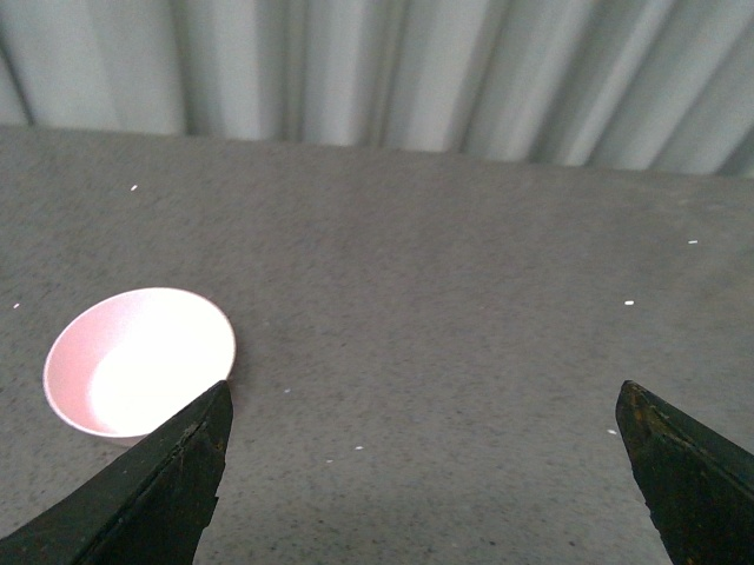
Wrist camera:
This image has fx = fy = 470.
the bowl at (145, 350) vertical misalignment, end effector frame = 6.4 inches down
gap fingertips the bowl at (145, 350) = 13.3 inches
